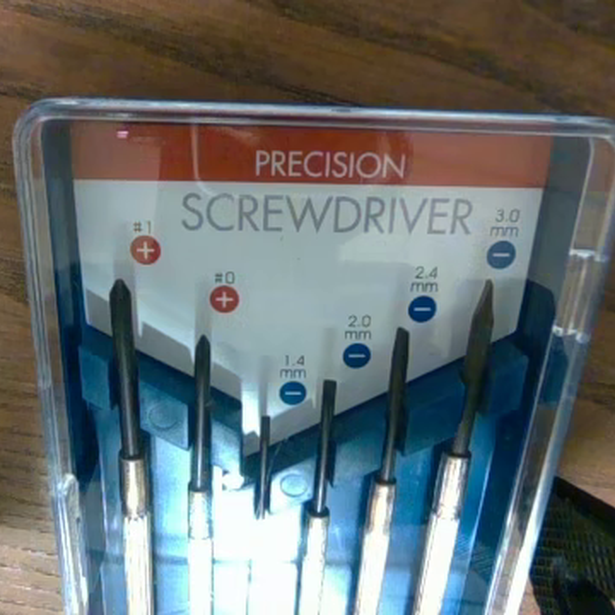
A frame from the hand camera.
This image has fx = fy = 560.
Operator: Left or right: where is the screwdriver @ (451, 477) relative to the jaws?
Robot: right
